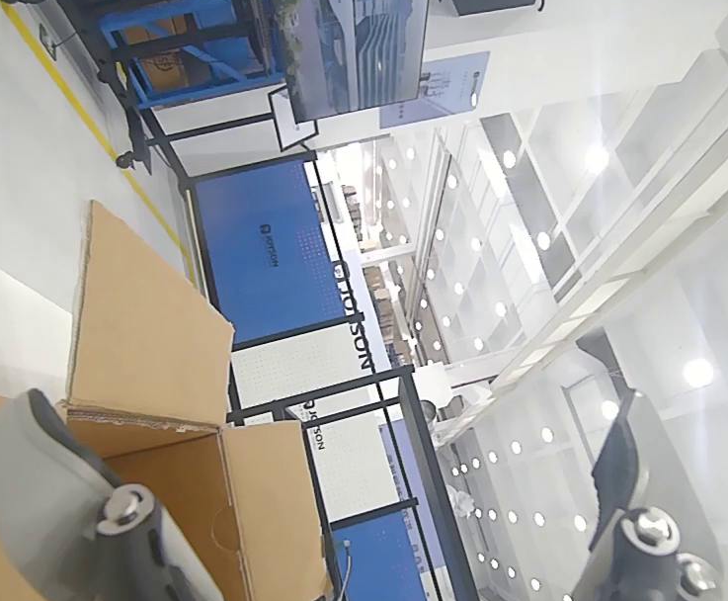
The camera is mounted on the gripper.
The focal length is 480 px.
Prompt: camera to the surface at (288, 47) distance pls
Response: 2.631 meters

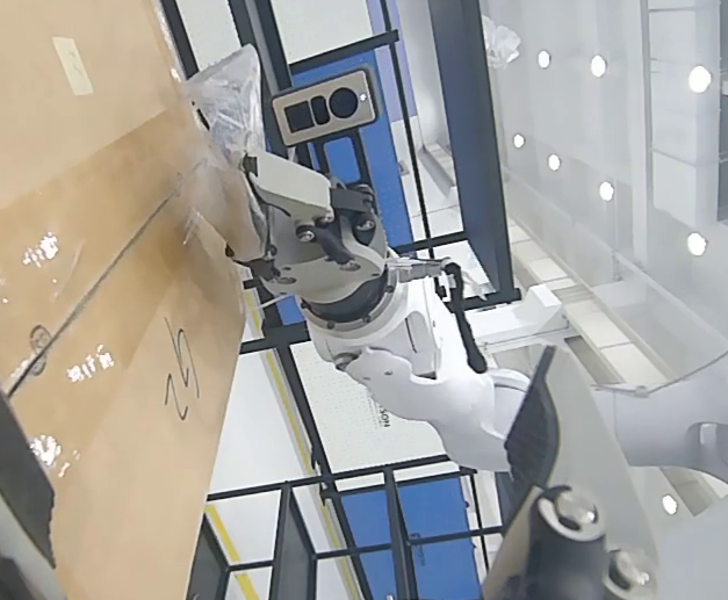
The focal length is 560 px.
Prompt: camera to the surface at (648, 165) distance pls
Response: 5.430 meters

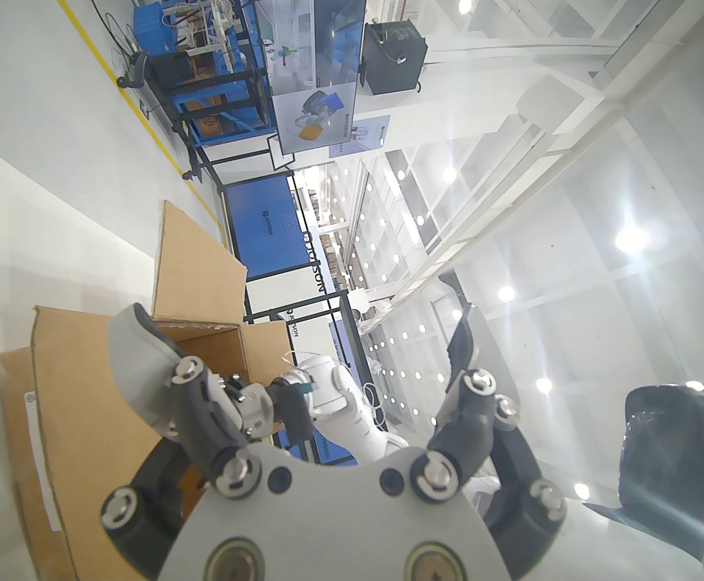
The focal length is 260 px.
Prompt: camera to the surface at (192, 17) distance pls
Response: 2.155 meters

